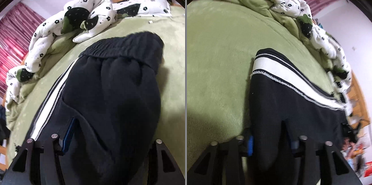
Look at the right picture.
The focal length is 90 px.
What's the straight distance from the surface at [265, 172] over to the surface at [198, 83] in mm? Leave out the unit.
128
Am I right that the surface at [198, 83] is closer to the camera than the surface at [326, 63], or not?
yes
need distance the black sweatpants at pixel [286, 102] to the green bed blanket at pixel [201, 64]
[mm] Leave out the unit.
144
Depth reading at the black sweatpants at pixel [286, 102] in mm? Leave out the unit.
145
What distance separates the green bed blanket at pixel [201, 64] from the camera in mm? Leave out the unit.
76
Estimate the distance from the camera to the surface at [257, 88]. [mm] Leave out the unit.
116
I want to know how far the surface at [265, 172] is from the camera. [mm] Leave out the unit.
66
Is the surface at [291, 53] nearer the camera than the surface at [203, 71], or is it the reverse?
surface at [203, 71]
